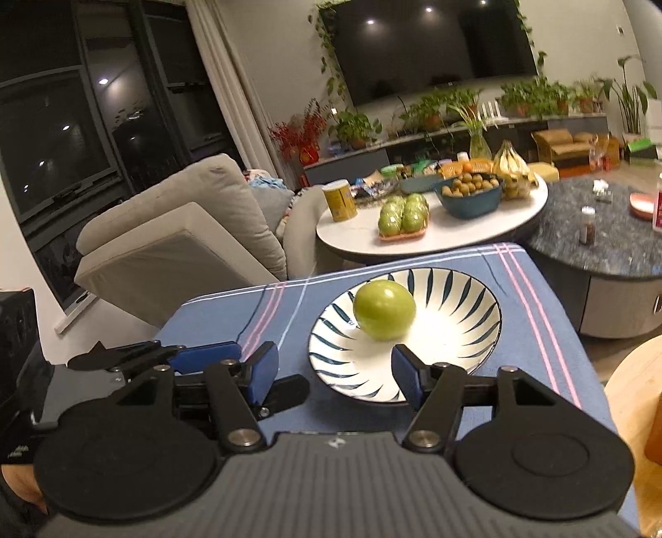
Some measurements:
the apple physical width (centimetres):
6.1
